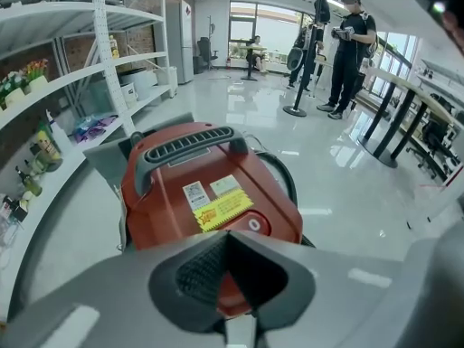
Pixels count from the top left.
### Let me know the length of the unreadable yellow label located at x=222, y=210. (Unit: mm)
About 53 mm, I think.

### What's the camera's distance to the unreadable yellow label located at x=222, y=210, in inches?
It's roughly 5 in from the lens.

